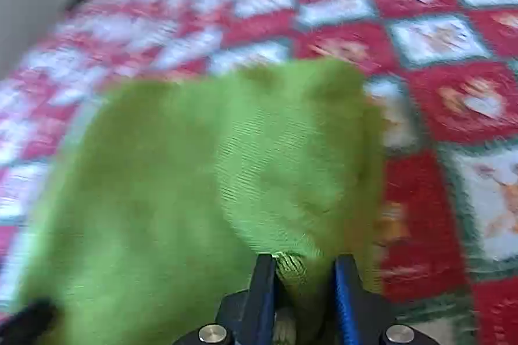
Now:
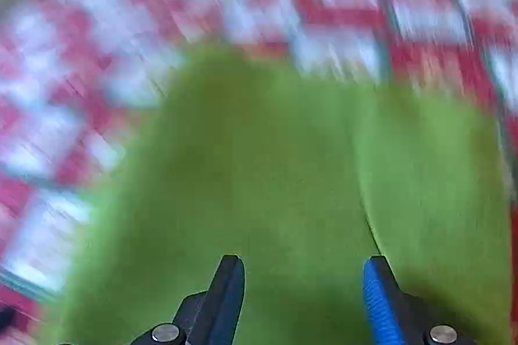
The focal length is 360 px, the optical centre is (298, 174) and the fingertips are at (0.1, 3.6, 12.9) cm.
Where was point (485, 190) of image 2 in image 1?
[329, 135]
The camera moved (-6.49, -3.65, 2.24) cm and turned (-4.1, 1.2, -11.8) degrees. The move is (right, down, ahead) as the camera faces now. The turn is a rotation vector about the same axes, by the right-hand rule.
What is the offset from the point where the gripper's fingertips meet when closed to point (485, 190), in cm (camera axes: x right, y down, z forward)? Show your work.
In image 1: (329, 135)
Lens distortion: too large to triangulate
Depth by eye ≈ 15.9 cm
Right of the camera ≈ 9.2 cm
Down from the camera ≈ 0.8 cm
From the fingertips = (right, down, depth) - fingertips = (9.2, 0.8, 15.9) - (0.1, 3.6, 12.9) = (9.1, -2.8, 3.0) cm
Between the fingers? no
